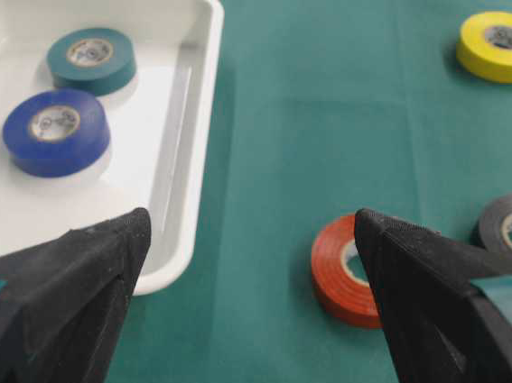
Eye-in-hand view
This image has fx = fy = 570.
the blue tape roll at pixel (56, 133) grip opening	7.3 centimeters
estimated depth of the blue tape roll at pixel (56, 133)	43.8 centimeters
